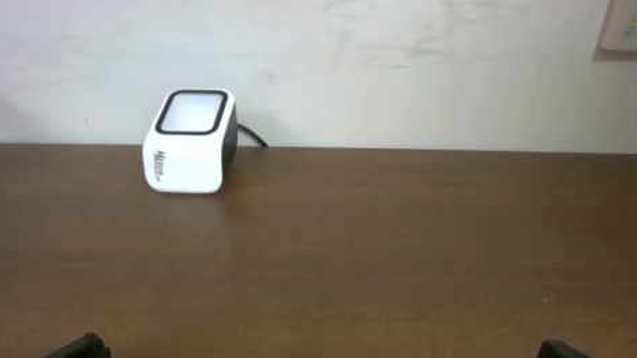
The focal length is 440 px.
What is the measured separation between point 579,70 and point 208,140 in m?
0.478

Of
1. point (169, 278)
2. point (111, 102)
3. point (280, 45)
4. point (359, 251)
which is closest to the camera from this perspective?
point (169, 278)

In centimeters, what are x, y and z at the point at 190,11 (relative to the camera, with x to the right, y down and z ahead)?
(-16.0, -20.9, 56.1)

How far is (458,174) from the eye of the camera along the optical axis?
1.839ft

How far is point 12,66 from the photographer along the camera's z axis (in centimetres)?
60.0

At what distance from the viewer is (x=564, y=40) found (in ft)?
1.840

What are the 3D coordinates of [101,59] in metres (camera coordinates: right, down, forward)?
(-0.288, -0.159, 0.592)

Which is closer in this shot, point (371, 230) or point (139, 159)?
point (371, 230)

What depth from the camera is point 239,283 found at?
37.2 cm

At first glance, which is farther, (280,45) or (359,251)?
(280,45)

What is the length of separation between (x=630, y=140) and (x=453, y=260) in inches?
15.91

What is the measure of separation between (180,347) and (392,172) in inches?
13.51

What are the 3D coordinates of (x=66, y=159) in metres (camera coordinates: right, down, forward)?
(-0.339, -0.025, 0.594)

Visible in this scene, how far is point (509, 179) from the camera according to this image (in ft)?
1.804

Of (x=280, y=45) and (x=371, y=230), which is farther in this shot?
(x=280, y=45)

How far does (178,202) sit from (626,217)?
492 mm

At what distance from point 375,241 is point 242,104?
0.968 feet

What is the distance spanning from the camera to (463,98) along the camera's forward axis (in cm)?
60.0

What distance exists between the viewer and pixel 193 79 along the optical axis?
1.971ft

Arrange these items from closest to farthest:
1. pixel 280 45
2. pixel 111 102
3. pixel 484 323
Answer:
pixel 484 323, pixel 280 45, pixel 111 102

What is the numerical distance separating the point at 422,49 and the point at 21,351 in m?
0.521

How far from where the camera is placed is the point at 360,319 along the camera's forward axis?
33.6cm

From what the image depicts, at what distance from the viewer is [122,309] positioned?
34.3cm
